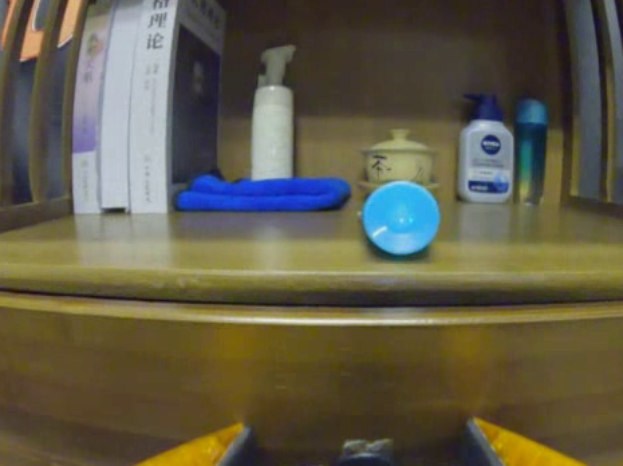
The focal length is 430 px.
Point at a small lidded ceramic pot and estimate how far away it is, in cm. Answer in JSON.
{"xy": [399, 158], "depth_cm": 41.0}
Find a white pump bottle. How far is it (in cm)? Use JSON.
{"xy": [272, 118], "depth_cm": 42.7}
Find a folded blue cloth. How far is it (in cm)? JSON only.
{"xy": [263, 193], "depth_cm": 35.0}
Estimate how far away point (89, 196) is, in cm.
33.1
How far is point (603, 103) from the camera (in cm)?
37.7
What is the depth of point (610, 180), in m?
0.40
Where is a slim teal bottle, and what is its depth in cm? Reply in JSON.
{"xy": [531, 147], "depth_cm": 47.1}
